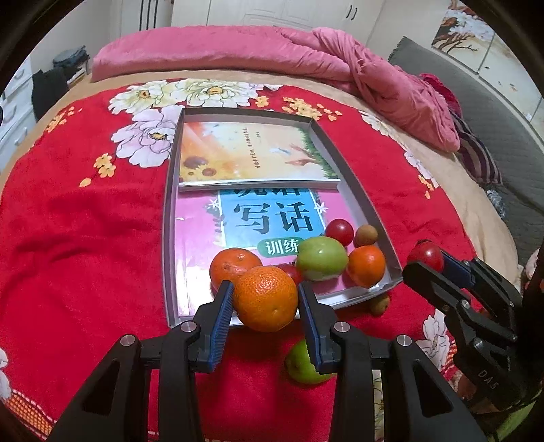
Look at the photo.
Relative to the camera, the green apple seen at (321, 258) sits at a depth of 17 centimeters.
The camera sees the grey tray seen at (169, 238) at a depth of 17 centimeters.
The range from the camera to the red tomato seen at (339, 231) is 20 centimeters.
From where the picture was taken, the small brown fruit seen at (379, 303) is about 18 centimeters away.
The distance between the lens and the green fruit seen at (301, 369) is 14 centimeters.
